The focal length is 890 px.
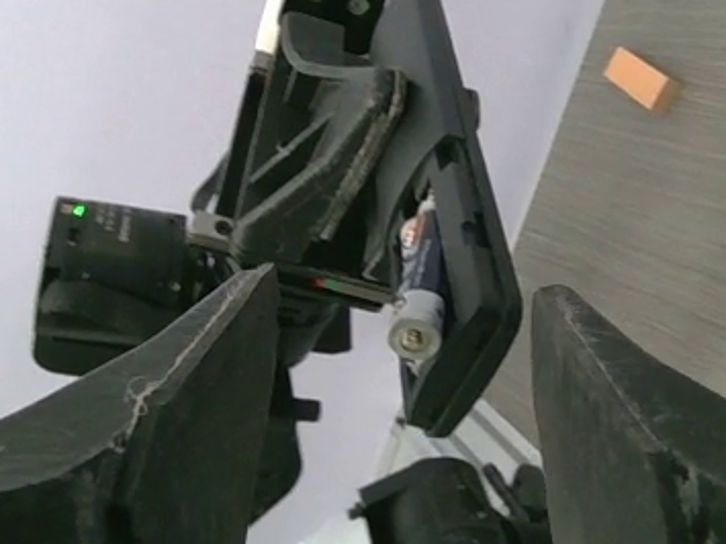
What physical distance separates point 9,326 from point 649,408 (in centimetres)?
69.7

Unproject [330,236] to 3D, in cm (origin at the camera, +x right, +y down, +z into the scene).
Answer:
(-0.9, -1.1, 26.4)

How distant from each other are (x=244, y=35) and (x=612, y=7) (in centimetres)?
29.9

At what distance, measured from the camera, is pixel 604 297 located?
61.2 centimetres

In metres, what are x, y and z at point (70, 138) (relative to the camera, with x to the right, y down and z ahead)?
(-0.224, -0.104, 0.690)

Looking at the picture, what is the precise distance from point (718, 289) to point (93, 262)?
35.7cm

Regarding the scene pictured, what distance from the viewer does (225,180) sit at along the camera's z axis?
30.1cm

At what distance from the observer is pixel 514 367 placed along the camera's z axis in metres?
0.694

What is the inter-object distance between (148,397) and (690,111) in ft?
1.811

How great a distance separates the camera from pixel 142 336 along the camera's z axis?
1.155 ft

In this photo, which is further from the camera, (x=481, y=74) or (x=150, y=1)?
(x=481, y=74)

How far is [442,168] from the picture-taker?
19.4 cm

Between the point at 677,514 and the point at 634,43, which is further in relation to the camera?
the point at 634,43

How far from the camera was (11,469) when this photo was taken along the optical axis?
0.073 meters

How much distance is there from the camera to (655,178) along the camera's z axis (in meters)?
0.592

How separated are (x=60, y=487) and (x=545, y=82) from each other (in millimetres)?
772

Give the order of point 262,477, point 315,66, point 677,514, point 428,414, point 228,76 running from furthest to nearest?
point 228,76, point 262,477, point 315,66, point 428,414, point 677,514

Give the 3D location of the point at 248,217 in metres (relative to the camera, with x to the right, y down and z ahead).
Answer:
(-0.033, -0.016, 0.265)

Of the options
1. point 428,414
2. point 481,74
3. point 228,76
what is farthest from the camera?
point 481,74

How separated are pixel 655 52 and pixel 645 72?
0.097ft

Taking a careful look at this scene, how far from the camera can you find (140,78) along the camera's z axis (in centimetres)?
69.2

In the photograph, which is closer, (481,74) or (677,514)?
(677,514)

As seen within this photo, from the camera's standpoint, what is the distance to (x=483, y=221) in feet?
0.578
